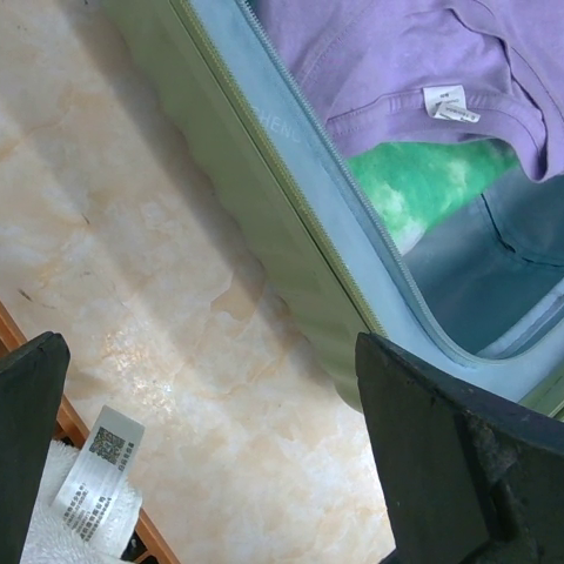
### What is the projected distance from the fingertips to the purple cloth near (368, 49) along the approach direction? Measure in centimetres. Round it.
19

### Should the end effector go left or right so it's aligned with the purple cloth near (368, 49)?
right

